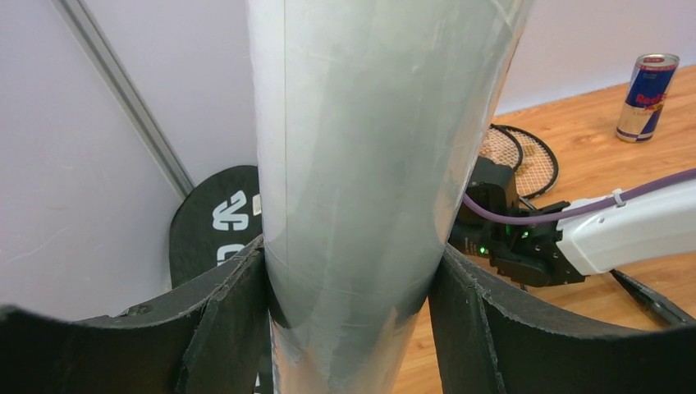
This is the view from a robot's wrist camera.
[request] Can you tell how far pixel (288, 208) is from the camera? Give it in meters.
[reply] I'd say 0.086 m.
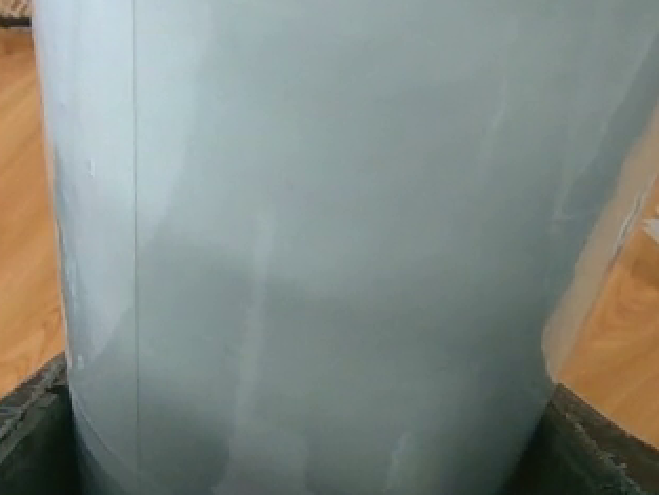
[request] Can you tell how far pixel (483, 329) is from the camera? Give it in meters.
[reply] I'd say 0.087 m.
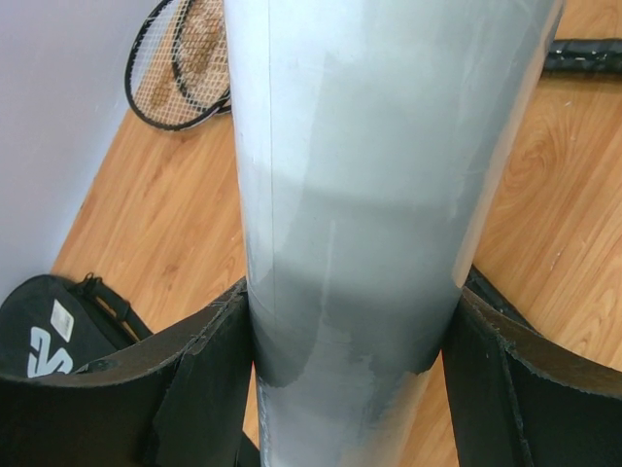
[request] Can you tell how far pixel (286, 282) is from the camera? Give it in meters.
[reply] I'd say 0.093 m.
